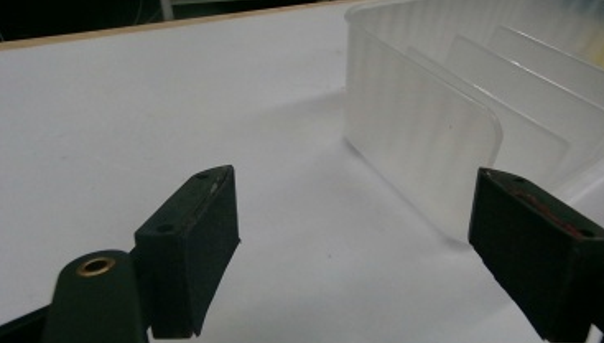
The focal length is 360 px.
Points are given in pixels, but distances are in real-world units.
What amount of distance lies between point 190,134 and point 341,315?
0.166 metres

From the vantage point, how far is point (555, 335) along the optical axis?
71mm

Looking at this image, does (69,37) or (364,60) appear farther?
(69,37)

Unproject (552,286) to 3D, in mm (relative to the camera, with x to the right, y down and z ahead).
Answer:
(51, 23, 70)

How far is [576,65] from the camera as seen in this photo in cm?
24.9

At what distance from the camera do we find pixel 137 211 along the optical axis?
0.210 m

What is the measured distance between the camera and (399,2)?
234 mm

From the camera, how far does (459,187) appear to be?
176 millimetres

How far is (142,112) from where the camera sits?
277mm

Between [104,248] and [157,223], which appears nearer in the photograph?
[157,223]

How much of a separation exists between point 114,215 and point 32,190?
55mm

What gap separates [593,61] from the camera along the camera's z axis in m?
0.284

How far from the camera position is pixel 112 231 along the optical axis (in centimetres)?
19.9

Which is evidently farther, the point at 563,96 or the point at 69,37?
the point at 69,37

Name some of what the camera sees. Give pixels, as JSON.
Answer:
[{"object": "clear divided container", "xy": [497, 96]}]

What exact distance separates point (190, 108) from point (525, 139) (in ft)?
0.773

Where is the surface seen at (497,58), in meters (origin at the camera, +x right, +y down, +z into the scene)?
(0.140, -0.080, 0.247)

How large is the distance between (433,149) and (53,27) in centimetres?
169.2
